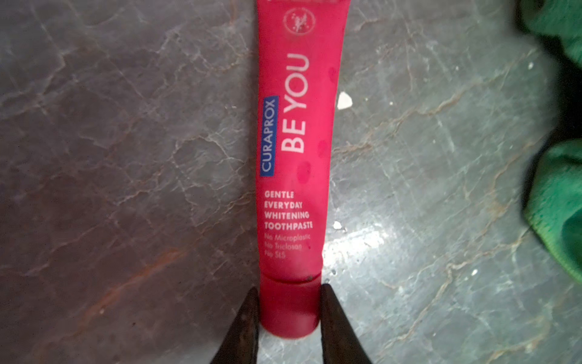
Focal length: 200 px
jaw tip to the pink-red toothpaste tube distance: 112 mm
